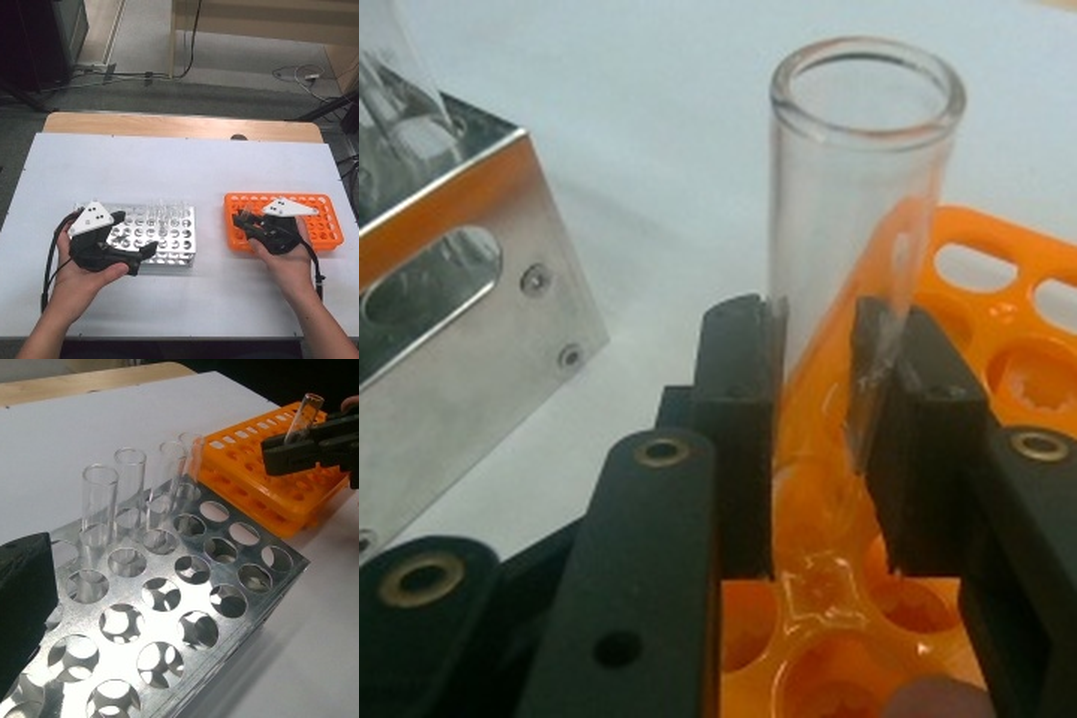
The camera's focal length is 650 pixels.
> Depth of the point at 375,210 from the viewer? In cm, please. Round it. Answer in a sentence.
The estimated depth of the point at 375,210 from the camera is 13 cm.
> Give me the depth of the point at 949,468. In cm, please. Round it. Answer in a sentence.
The point at 949,468 appears at a camera distance of 8 cm.
> farther from camera: the point at 934,297 than the point at 1054,561? True or false?
True
